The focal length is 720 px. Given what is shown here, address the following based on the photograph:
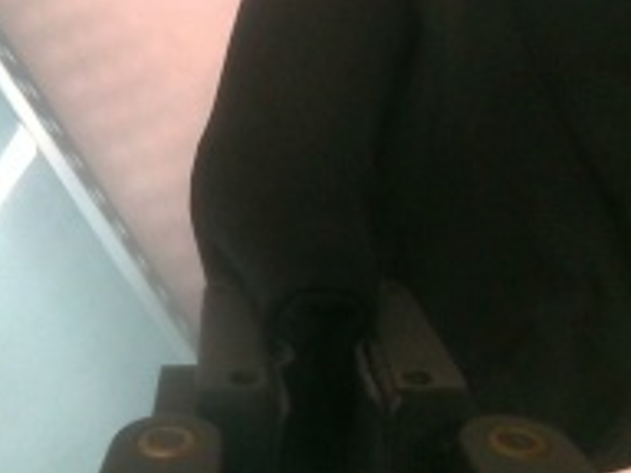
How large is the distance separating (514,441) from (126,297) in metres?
0.235

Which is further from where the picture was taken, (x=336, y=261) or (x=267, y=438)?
(x=336, y=261)

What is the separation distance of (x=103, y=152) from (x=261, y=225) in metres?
0.195

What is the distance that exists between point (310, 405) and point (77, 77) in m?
0.220

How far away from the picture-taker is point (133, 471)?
0.065m

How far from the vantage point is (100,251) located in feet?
0.930

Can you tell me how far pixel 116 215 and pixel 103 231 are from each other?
0.075 meters

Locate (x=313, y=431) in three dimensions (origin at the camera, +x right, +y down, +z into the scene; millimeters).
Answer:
(0, 26, 95)

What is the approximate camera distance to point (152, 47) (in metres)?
0.279

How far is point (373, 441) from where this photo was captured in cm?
8.2

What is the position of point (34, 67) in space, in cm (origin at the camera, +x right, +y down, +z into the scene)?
(-11.0, -6.6, 27.2)

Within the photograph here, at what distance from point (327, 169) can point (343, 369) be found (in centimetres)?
3.5

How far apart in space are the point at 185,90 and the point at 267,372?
218 millimetres

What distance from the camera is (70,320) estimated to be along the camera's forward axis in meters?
0.286

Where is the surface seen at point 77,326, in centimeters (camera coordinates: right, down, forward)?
(-10.0, 3.8, 28.7)

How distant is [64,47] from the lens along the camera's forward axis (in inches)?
10.74

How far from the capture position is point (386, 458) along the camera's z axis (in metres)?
0.079

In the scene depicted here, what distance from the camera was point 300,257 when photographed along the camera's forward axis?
3.89 inches

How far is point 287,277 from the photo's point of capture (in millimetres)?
96
